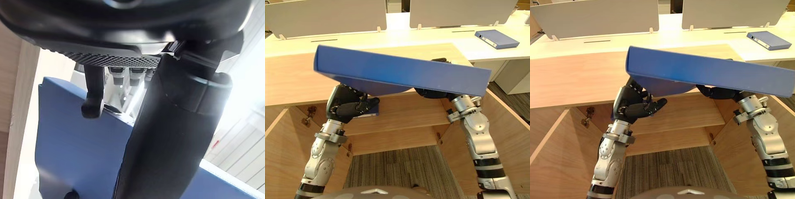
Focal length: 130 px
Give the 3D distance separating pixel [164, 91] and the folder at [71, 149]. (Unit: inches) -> 4.9 inches
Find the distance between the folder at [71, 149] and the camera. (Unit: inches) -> 5.2 inches
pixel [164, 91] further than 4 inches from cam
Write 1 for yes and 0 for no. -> 0
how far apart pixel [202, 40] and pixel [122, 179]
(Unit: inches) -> 2.6 inches
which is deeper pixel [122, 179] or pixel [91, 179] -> Pixel [91, 179]
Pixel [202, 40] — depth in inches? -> 1.8 inches
